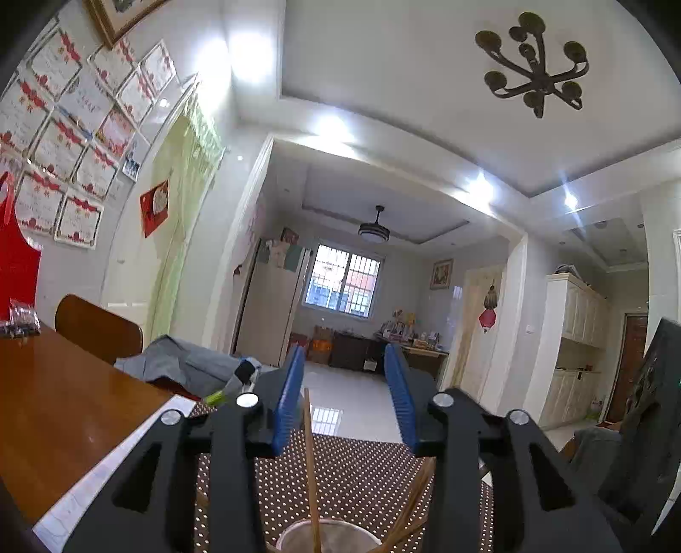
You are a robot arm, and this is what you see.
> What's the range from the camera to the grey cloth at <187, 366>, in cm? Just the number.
56.7
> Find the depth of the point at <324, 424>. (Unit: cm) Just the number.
206.7
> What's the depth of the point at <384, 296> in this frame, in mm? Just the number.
4883
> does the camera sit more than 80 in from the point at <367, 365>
yes
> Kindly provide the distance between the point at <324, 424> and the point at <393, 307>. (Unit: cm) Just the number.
313.6
